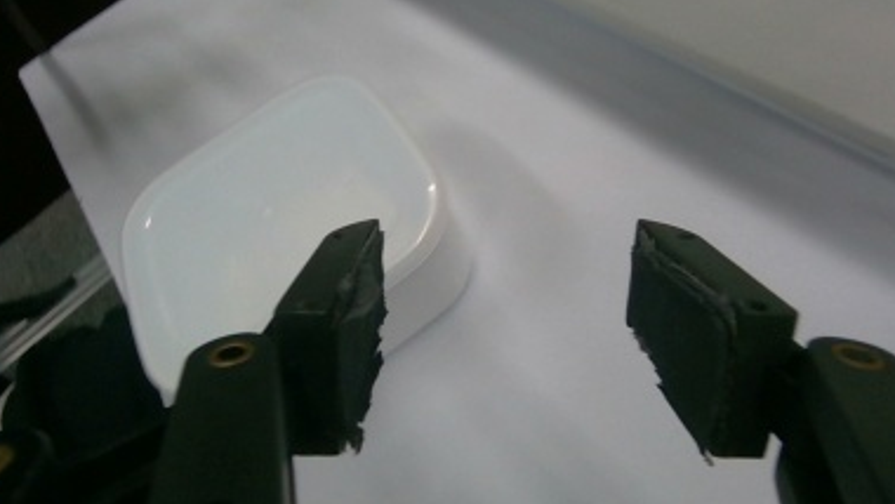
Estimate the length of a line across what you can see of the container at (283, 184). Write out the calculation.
Actual span ≈ 12.7 cm
Edges: (130, 309), (436, 179)
Span in pixels = √((436 − 130)² + (309 − 179)²) = 332 px
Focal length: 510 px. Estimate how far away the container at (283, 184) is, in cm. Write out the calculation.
Distance = focal length × actual span / span in pixels = 510 × 12.7 / 332 = 19.5 cm
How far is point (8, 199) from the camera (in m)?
1.10
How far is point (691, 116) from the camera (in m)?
0.24
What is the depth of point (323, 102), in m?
0.22
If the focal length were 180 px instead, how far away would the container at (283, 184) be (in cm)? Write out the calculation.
Distance = focal length × actual span / span in pixels = 180 × 12.7 / 332 = 6.9 cm
